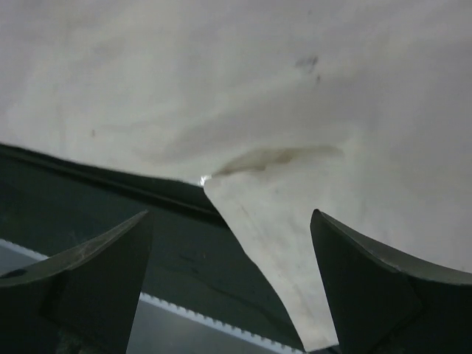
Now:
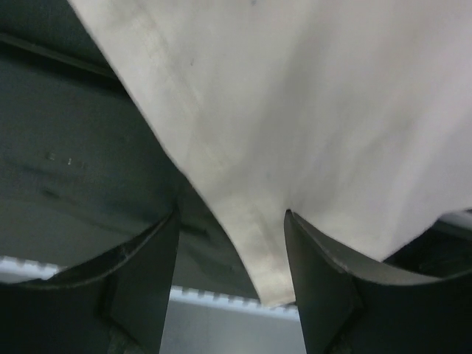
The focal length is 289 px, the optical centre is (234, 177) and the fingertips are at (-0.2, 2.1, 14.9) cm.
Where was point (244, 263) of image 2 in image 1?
[292, 321]
